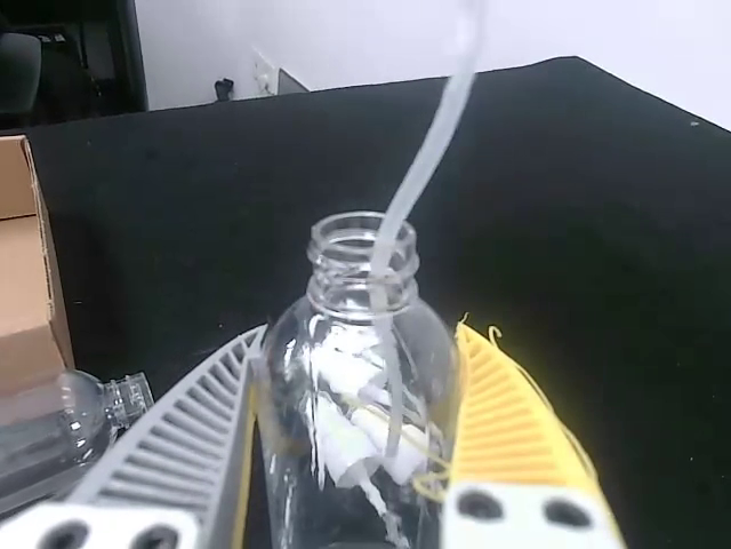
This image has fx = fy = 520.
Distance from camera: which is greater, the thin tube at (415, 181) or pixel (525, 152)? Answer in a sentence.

Seen from the camera, of the thin tube at (415, 181) and pixel (525, 152) the further one is pixel (525, 152).

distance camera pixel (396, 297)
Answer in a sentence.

Relative to the camera, pixel (396, 297) sits at a depth of 10.4 centimeters.

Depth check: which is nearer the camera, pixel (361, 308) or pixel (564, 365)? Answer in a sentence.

Weighing pixel (361, 308) against pixel (564, 365) for camera distance, the nearer is pixel (361, 308).

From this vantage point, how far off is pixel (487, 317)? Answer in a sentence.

Along the camera's viewing axis, pixel (487, 317) is 33.4 centimeters out.

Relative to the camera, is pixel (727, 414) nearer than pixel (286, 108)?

yes

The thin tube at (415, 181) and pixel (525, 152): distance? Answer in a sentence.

The vector from the thin tube at (415, 181) to pixel (525, 152) has a length of 14.9 centimeters.

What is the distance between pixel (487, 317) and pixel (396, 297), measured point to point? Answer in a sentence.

Pixel (396, 297) lies at a distance from pixel (487, 317) of about 24.5 centimeters.

